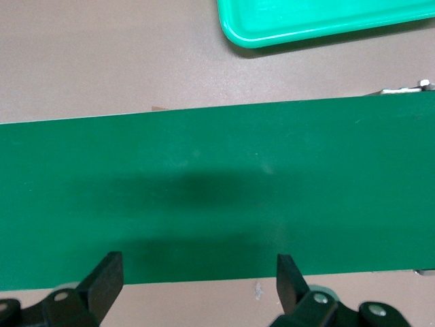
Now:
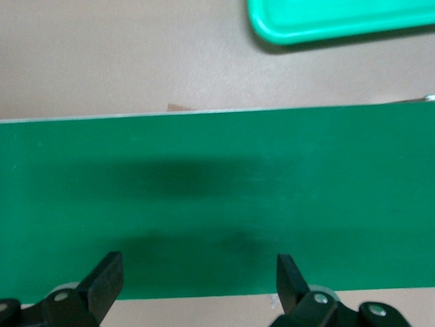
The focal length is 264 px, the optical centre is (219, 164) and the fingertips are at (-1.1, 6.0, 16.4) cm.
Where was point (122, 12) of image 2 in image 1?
[109, 25]
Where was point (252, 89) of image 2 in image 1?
[228, 90]
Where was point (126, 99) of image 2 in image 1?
[113, 104]
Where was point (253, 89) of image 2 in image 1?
[230, 90]
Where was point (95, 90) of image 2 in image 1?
[86, 96]
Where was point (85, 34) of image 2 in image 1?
[76, 46]
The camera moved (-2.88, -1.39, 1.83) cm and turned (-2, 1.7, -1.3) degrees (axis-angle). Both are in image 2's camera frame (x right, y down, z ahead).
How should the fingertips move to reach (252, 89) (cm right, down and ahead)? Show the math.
Match in image 1: (228, 90)
Lens distortion: small
Corrected for the turn = (228, 90) rotated by (2, -1.7, 1.3) degrees = (222, 80)
Disparity in x = 222 - 252 = -30 px
Pixels from centre = 222 - 219 = 3 px
Depth = (focal length · move right - pixels from centre · move ahead) / disparity = (264 · (-2.88) - 3 · 1.83) / (-30) = (-760.32 - 5.49) / (-30) = -765.81 / (-30) = 25.5 cm
Right of the camera = (x - centre x) · depth / focal length = (252 - 219) · 25.5 / 264 = 3.2 cm
Down from the camera = (y - centre y) · depth / focal length = (89 - 164) · 25.5 / 264 = -7.2 cm
From the fingertips = (right, down, depth) - fingertips = (3.2, -7.2, 25.5) - (-1.1, 6.0, 16.4) = (4.3, -13.2, 9.1) cm
Between the fingers? no
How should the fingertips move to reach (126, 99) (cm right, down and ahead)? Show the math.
Match in image 1: (113, 104)
Lens distortion: small
Corrected for the turn = (113, 104) rotated by (2, -1.7, 1.3) degrees = (104, 91)
Disparity in x = 104 - 126 = -22 px
Pixels from centre = 104 - 219 = -115 px
Depth = (focal length · move right - pixels from centre · move ahead) / disparity = (264 · (-2.88) - (-115) · 1.83) / (-22) = (-760.32 - (-210.45)) / (-22) = -549.87 / (-22) = 25.0 cm
Right of the camera = (x - centre x) · depth / focal length = (126 - 219) · 25.0 / 264 = -8.8 cm
Down from the camera = (y - centre y) · depth / focal length = (99 - 164) · 25.0 / 264 = -6.2 cm
From the fingertips = (right, down, depth) - fingertips = (-8.8, -6.2, 25.0) - (-1.1, 6.0, 16.4) = (-7.7, -12.2, 8.6) cm
Between the fingers? no
